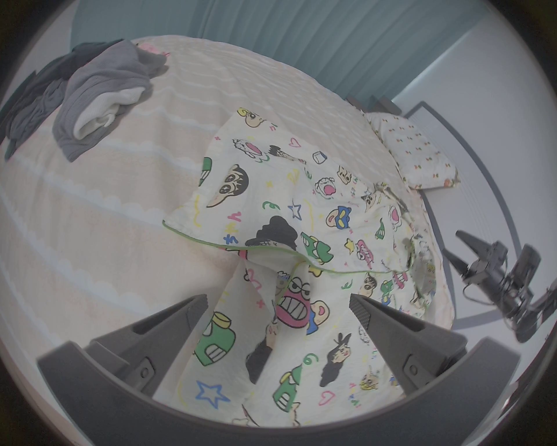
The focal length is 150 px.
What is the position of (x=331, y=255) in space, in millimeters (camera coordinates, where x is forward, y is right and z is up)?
(169, 64, -39)

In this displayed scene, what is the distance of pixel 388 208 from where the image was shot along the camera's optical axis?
0.925 ft

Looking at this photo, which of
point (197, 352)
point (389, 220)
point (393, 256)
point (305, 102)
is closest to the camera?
point (197, 352)

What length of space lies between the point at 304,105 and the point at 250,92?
185mm

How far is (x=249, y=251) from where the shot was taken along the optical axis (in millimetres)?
127

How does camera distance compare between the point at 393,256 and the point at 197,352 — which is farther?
the point at 393,256

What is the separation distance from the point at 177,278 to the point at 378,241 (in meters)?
0.301

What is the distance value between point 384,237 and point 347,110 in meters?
0.769

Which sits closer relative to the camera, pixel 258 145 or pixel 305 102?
pixel 258 145

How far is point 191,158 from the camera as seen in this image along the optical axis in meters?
0.155

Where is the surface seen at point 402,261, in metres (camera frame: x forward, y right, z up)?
(0.251, 0.263, -0.082)

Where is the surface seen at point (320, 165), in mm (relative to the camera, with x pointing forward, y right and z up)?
(248, 75, 100)

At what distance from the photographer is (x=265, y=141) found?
213mm

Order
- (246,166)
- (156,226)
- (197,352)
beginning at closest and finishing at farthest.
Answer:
(197,352), (156,226), (246,166)

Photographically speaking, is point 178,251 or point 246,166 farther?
point 246,166

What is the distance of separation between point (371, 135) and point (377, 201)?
59.3 cm

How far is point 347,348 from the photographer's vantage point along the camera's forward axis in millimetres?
137

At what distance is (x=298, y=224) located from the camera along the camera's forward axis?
17.4 centimetres

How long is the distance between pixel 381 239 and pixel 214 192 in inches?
11.42

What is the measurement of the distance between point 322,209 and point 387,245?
17.0cm

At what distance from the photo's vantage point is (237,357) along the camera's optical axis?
9.3 centimetres

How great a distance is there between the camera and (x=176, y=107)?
174 millimetres

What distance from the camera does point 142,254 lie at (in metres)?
0.100
